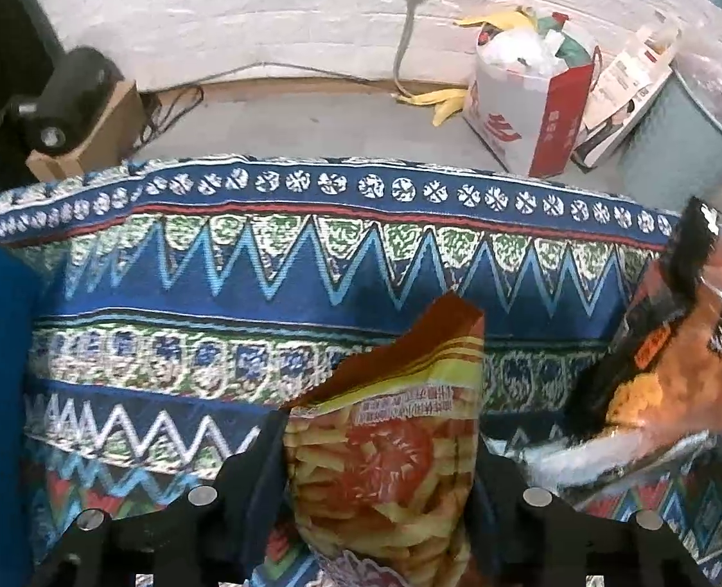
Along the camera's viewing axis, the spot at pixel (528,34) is 17 inches out.
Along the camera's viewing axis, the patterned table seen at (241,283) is 6 inches out.
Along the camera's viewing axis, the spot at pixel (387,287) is 6 inches out.
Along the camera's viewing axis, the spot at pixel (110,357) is 5 inches out.
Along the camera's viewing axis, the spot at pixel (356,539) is 3 inches out.
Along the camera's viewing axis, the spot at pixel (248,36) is 24 inches out.
